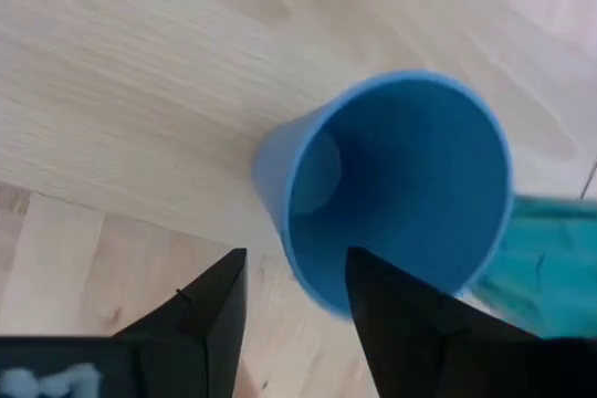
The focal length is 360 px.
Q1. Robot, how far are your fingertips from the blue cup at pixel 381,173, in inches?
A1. approx. 3.6 in

